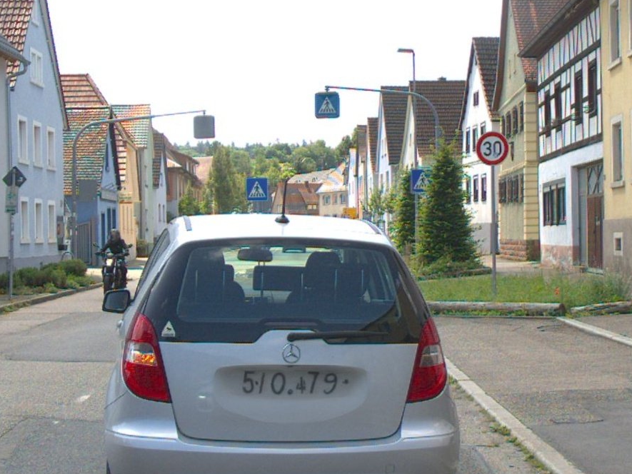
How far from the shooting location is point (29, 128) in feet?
126

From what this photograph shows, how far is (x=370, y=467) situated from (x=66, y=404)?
5496mm

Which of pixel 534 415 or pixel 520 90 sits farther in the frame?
pixel 520 90

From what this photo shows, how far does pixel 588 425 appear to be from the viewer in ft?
29.5

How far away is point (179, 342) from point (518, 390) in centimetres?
625

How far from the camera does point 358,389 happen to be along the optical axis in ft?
17.8

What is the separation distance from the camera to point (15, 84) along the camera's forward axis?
1416 inches

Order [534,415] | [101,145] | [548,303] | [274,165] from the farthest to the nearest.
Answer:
[101,145] > [274,165] > [548,303] > [534,415]

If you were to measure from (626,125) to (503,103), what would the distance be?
2336cm

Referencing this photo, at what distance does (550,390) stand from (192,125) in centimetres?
3495

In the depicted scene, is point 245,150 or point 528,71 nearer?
point 245,150

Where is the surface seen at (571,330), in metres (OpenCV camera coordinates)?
(3.75, 1.32, 17.00)

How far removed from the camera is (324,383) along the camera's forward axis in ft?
17.6

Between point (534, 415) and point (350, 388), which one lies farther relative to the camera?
point (534, 415)

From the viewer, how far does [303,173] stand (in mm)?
39103

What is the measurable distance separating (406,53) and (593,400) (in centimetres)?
3713

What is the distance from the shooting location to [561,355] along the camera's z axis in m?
13.6

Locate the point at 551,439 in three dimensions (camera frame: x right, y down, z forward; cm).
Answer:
(174, 143, 855)

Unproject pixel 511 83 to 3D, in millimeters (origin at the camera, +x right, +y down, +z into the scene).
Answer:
(8125, -6084, 48049)

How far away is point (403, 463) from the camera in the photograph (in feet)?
17.5

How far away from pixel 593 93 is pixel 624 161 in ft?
14.1

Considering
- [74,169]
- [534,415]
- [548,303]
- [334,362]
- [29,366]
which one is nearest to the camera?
[334,362]

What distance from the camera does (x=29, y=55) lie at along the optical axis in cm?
3874
